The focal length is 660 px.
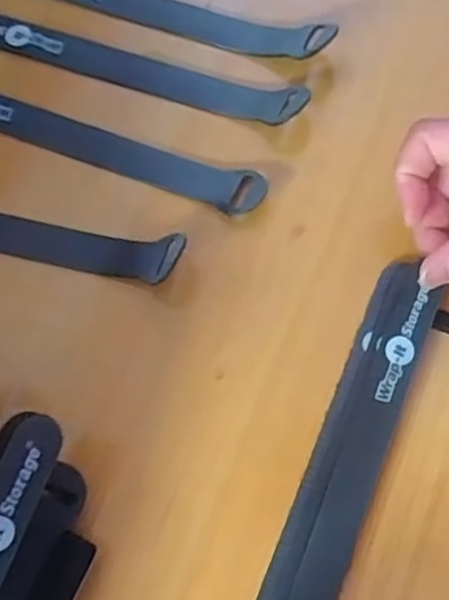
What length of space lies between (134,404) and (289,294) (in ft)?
0.290

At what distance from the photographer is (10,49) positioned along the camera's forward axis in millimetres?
384

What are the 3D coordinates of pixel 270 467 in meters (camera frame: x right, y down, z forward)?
(0.021, 0.075, 0.289)

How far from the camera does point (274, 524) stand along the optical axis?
28.1 cm

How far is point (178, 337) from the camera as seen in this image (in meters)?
0.312

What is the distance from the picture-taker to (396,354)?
0.285 meters

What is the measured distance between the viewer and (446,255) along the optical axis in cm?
27.6

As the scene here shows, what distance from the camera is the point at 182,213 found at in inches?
13.10

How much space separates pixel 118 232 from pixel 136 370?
71 millimetres

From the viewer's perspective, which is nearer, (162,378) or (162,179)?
(162,378)

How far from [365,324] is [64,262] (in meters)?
0.149

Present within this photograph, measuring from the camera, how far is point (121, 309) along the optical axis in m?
0.319

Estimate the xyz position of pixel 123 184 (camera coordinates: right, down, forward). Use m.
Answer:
(-0.050, -0.057, 0.345)

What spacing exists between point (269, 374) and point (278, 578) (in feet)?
0.293

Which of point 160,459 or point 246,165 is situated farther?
point 246,165

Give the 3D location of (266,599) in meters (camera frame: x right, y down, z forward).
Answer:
(0.018, 0.127, 0.269)

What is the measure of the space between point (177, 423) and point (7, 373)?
0.083m

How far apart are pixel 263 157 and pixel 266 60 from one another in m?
0.058

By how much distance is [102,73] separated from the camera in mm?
372

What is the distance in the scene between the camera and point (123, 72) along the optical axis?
369 mm

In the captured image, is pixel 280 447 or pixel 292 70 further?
pixel 292 70
